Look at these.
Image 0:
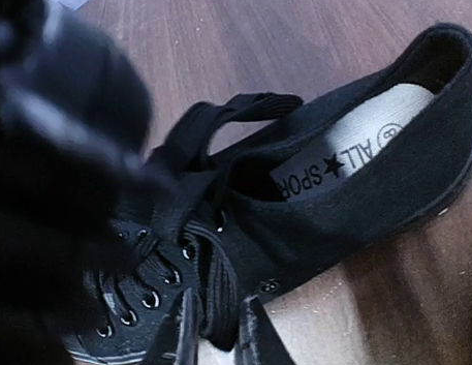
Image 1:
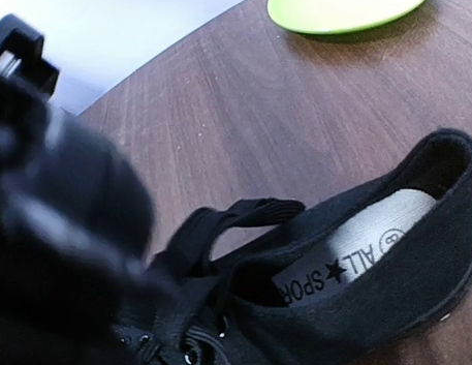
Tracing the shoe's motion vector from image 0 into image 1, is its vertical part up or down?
Down.

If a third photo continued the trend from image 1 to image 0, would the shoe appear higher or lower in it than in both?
Higher.

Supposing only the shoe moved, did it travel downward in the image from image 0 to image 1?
Yes.

